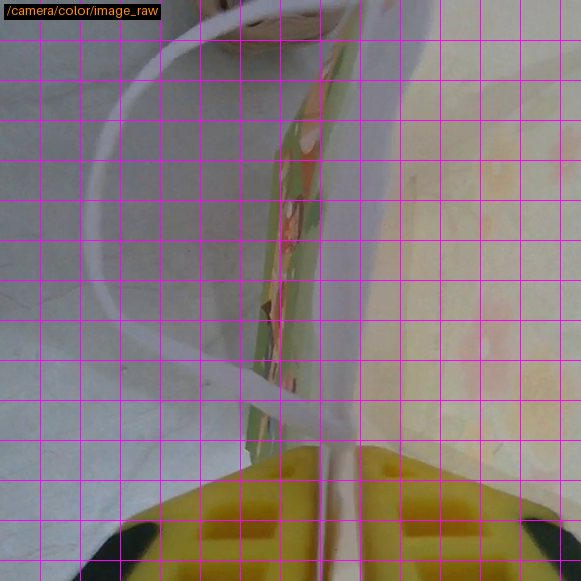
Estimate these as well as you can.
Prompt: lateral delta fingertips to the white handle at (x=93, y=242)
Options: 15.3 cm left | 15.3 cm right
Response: 15.3 cm left

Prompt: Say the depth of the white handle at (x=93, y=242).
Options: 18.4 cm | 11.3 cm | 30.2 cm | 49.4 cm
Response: 30.2 cm

